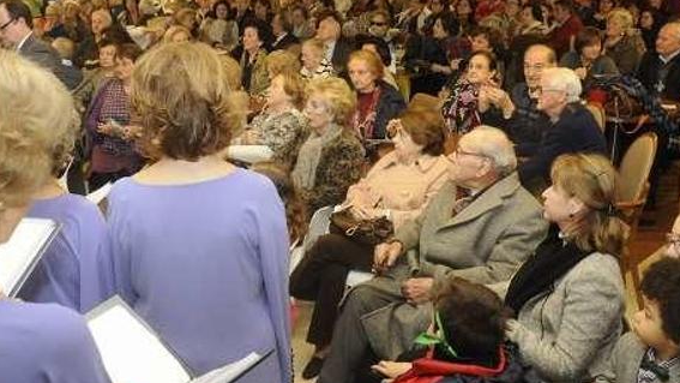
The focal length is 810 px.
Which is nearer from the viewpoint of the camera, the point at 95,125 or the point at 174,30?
the point at 95,125

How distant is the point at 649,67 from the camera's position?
273 inches

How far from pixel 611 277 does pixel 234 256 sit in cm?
139

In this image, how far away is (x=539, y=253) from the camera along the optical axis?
9.96ft

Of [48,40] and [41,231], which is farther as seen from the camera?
[48,40]

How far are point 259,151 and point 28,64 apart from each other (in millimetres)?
3718

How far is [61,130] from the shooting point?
1109mm

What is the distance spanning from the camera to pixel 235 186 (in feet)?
6.49

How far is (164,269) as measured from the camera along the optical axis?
76.4 inches

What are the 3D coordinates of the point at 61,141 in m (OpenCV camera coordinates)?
(-0.41, -0.07, 1.16)

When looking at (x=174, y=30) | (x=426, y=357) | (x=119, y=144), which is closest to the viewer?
(x=426, y=357)

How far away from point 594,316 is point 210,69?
152cm

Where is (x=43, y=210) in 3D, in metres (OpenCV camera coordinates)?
(-0.70, 0.05, 1.87)

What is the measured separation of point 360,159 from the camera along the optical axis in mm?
4541

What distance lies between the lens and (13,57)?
110 cm

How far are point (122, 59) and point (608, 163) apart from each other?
11.7 feet

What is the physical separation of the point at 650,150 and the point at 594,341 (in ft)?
7.29

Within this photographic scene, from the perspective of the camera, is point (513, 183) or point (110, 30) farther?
point (110, 30)

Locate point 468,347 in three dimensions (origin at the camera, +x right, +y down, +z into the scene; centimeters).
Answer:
(41, 50, 264)

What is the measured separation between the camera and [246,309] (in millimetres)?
2033

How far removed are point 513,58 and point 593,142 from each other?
3223mm

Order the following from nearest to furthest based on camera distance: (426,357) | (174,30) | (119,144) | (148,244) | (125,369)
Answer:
(125,369)
(148,244)
(426,357)
(119,144)
(174,30)

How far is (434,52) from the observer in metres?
8.85
